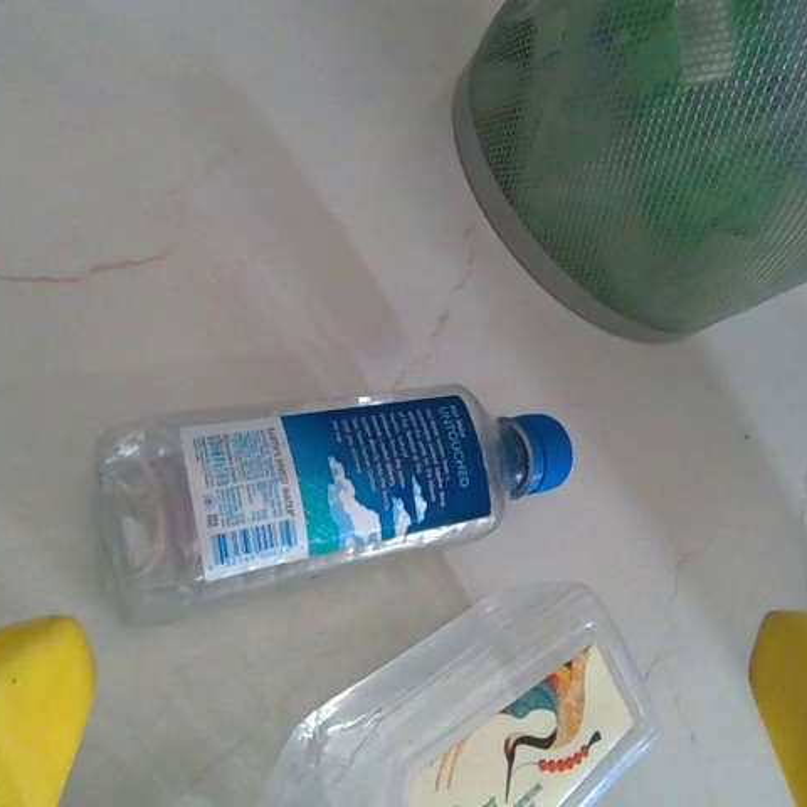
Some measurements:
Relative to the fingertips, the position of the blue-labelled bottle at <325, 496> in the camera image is higher.
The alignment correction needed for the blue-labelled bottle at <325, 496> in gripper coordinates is 3 cm left and 3 cm down.
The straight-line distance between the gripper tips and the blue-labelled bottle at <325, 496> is 9 cm.
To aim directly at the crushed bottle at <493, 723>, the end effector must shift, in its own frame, down.
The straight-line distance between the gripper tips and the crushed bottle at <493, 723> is 10 cm.
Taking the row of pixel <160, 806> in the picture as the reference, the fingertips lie above it.
